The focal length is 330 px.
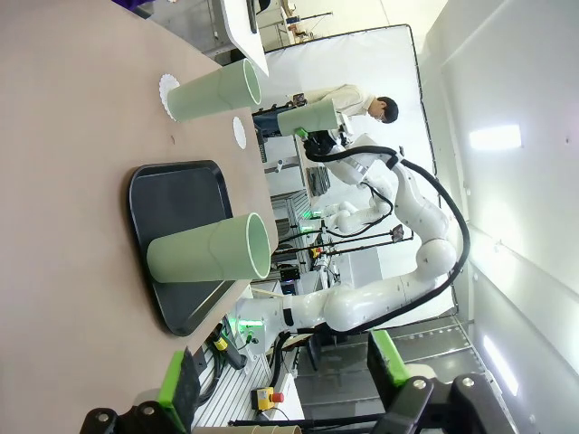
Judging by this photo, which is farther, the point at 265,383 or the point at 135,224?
the point at 265,383

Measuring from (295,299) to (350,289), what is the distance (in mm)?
162

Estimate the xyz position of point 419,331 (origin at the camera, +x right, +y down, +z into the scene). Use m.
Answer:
(1.646, 1.298, 3.607)

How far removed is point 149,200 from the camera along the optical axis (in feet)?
1.482

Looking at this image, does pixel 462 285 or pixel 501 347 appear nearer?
pixel 501 347

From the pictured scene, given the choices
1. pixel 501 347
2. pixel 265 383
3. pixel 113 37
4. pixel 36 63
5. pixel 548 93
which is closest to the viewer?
pixel 36 63

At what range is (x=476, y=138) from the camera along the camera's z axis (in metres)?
3.021

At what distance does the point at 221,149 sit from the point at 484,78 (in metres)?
3.065

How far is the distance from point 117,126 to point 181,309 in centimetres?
29.1

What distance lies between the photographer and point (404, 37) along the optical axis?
2896 millimetres

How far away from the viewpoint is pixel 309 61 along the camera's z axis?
2.946 m

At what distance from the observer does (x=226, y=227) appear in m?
0.395

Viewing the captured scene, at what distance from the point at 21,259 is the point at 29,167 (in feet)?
0.290

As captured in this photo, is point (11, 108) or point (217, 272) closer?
point (11, 108)

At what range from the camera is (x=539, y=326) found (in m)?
2.223

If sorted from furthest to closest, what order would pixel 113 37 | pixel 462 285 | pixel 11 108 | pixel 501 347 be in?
pixel 462 285, pixel 501 347, pixel 113 37, pixel 11 108

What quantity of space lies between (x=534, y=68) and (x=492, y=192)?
1.396m

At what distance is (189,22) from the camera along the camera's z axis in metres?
1.876

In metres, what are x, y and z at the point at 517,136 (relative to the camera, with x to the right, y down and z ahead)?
(2.074, -0.776, 2.328)

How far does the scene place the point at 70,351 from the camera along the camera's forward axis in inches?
10.30

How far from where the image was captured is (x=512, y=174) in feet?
8.264

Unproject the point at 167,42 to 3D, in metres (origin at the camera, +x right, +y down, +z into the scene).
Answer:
(-0.230, -0.362, 0.556)

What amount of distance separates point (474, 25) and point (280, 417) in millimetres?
3566
